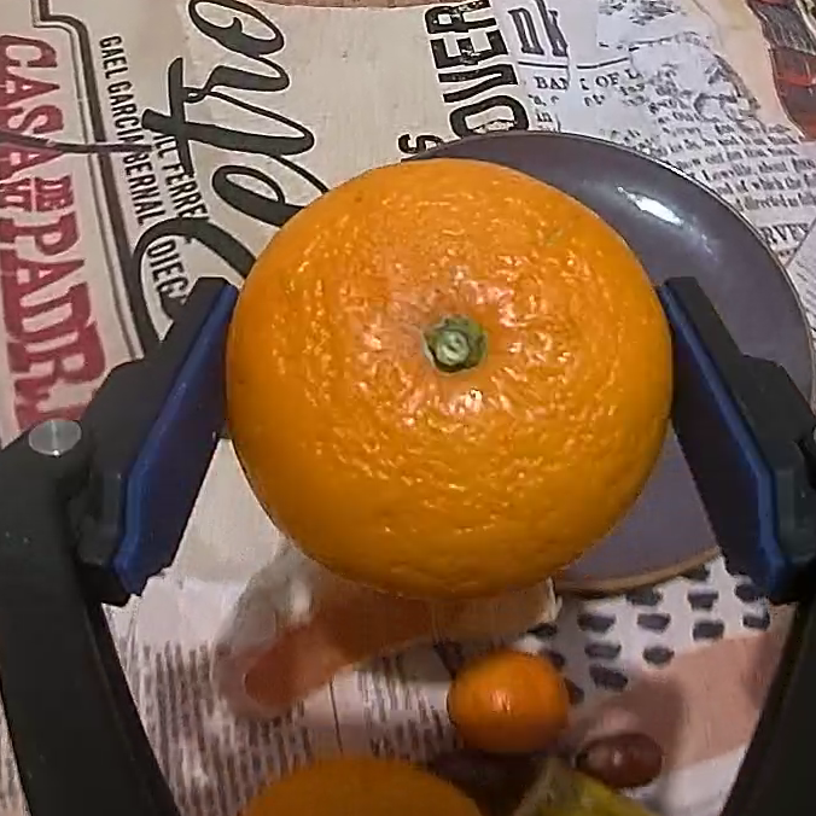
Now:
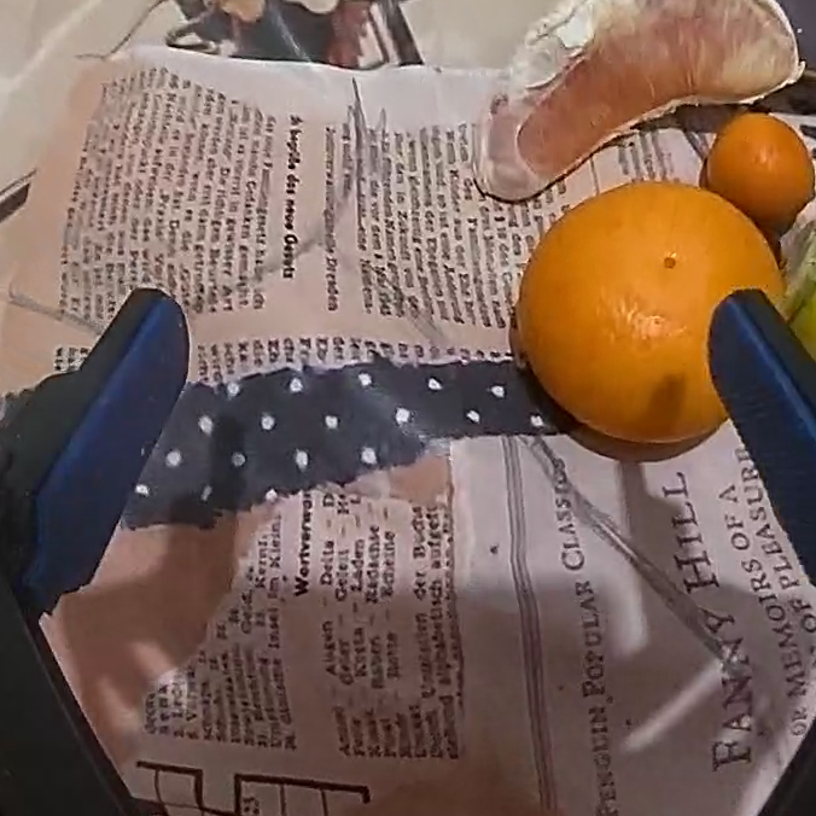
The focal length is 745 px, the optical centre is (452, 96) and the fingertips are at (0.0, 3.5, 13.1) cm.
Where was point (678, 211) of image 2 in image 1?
[368, 813]
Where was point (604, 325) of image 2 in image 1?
out of view
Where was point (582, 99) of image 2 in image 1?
[308, 648]
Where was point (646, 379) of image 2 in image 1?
out of view
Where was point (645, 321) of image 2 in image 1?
out of view
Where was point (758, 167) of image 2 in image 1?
[493, 715]
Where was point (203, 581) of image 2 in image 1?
out of view
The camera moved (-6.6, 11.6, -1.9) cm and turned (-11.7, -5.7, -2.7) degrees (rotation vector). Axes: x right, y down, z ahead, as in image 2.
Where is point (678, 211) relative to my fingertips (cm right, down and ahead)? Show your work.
Same point in image 1: (368, 813)
Lens distortion: too large to triangulate
Estimated depth ≈ 16.3 cm
Right of the camera ≈ 5.2 cm
Down from the camera ≈ 2.6 cm
From the fingertips = (right, down, depth) - fingertips = (5.2, 2.6, 16.3) - (0.0, 3.5, 13.1) = (5.2, -0.9, 3.2) cm
Between the fingers? no
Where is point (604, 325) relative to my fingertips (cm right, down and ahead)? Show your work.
Same point in image 1: out of view, so can't triangulate
Estimated depth ≈ 14.7 cm
Right of the camera ≈ 3.1 cm
Down from the camera ≈ 4.7 cm
From the fingertips = (right, down, depth) - fingertips = (3.1, 4.7, 14.7) - (0.0, 3.5, 13.1) = (3.1, 1.2, 1.6) cm
Between the fingers? maybe
